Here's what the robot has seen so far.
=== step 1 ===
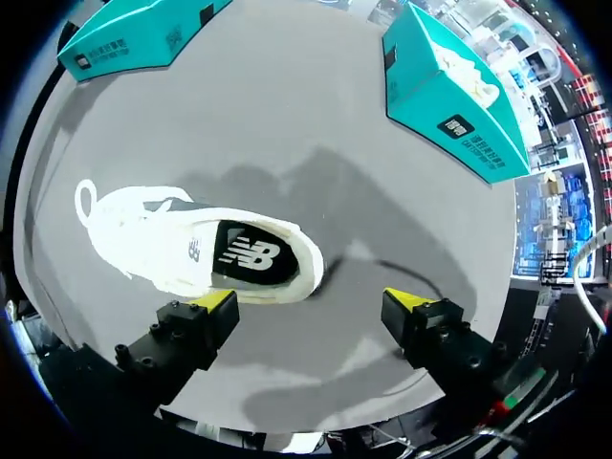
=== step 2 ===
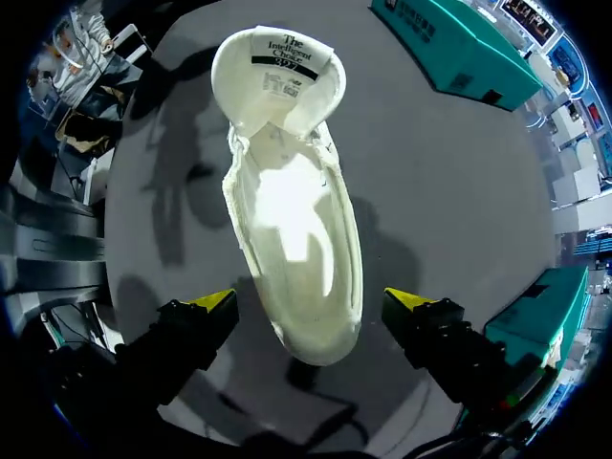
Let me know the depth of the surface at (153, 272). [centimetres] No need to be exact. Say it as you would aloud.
Twenty-one centimetres

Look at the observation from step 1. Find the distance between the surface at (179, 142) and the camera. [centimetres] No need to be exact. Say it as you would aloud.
Twenty-two centimetres

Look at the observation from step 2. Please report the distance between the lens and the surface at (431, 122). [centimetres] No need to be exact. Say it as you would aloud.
Twenty-four centimetres

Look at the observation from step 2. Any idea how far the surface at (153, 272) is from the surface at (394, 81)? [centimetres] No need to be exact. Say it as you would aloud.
Forty-six centimetres

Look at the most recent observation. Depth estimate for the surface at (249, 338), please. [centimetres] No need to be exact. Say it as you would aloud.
Twenty centimetres

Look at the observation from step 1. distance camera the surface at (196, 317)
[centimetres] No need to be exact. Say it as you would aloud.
Seven centimetres

